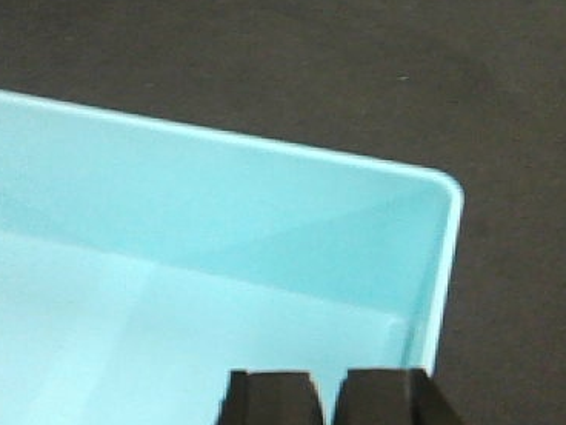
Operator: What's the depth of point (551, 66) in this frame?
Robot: 505 millimetres
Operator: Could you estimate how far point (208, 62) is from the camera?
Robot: 510 millimetres
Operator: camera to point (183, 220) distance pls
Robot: 352 millimetres
